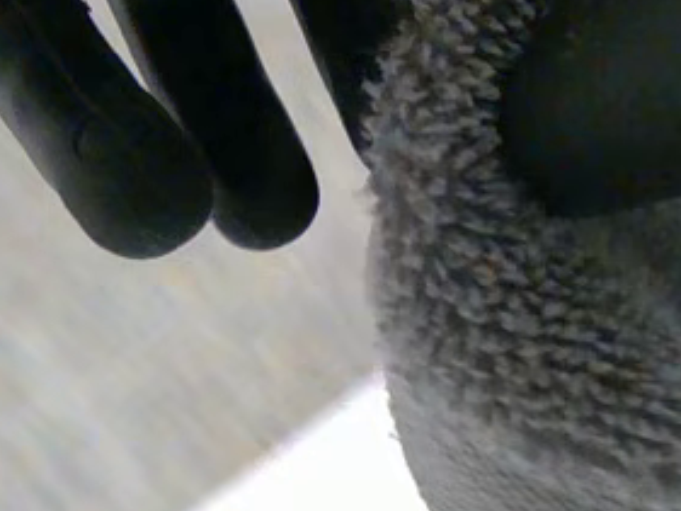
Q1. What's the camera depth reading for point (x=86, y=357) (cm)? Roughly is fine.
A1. 68cm

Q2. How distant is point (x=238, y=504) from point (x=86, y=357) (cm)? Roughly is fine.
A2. 15cm

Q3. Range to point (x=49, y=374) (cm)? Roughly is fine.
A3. 67cm

